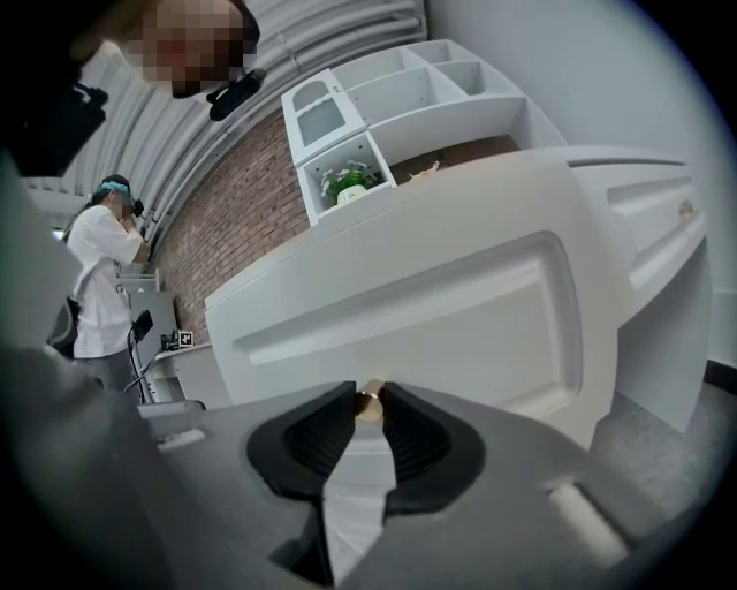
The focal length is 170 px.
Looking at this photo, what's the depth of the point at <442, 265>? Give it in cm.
About 10.4 centimetres.

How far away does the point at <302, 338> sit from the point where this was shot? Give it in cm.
About 13.1 centimetres.

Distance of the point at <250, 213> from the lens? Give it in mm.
About 997 millimetres.

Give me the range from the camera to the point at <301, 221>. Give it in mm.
About 899 millimetres.

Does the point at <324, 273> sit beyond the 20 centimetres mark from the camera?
Nope.

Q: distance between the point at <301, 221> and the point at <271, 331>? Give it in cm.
About 93.7 centimetres.

